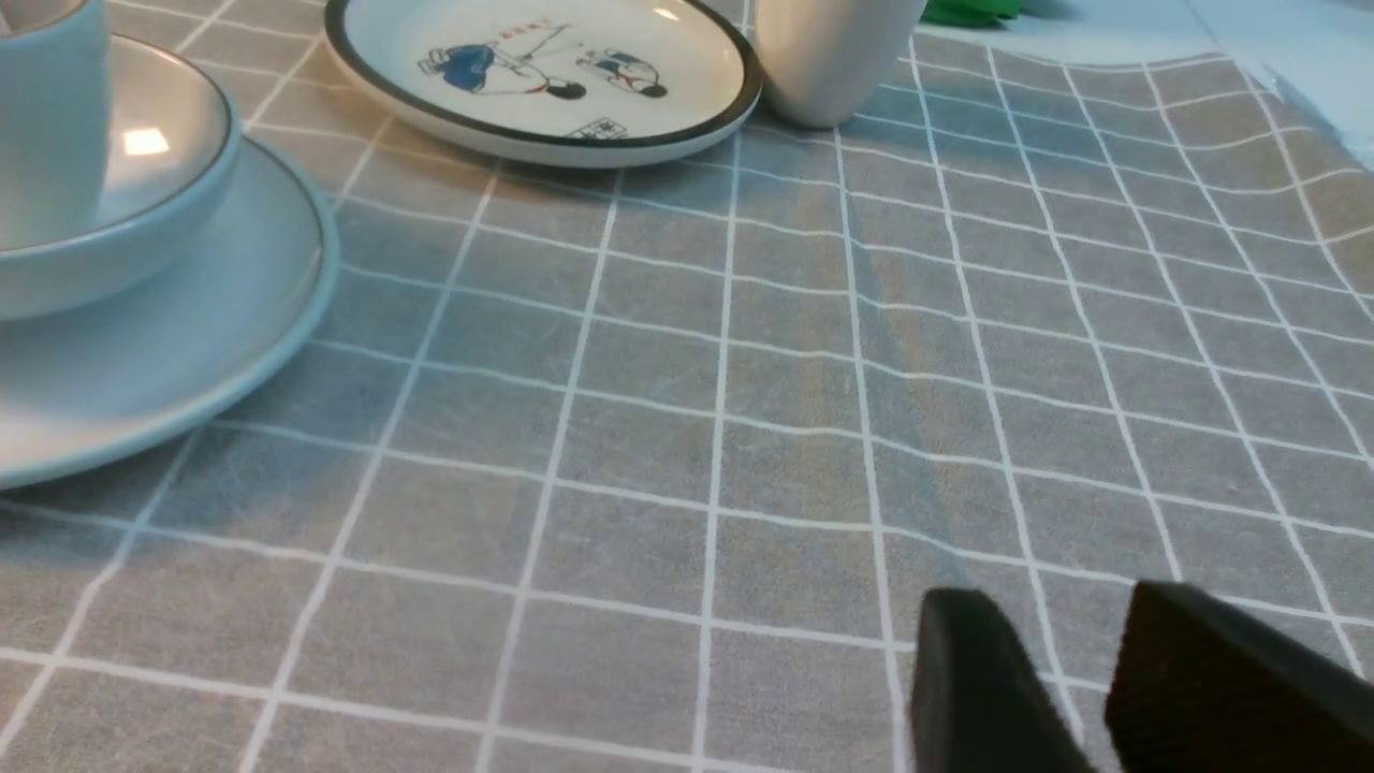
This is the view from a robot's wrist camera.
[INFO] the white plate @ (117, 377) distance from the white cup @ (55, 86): 3 inches
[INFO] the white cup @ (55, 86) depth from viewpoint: 10 inches
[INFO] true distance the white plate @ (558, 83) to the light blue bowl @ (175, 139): 7 inches
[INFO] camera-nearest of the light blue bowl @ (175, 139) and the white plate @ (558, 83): the light blue bowl
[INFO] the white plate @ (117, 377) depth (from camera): 11 inches
